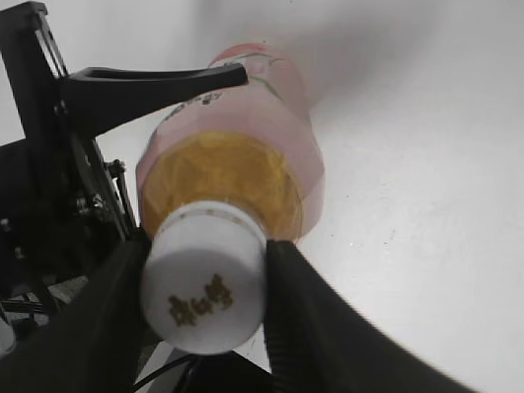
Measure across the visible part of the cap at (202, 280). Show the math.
Physical span ≈ 3.6 cm
Edges: (201, 354), (205, 201)
Apparent span = √((205 - 201)² + (354 - 201)²) = 153 px
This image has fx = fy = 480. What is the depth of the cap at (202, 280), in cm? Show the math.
Distance from the camera = focal length × physical span / apparent span = 480 × 3.6 / 153 = 11.3 cm
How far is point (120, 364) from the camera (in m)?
0.090
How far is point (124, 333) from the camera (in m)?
0.093
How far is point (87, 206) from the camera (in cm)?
20.0
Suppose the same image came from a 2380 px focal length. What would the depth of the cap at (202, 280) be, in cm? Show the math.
Distance from the camera = focal length × physical span / apparent span = 2380 × 3.6 / 153 = 56.0 cm
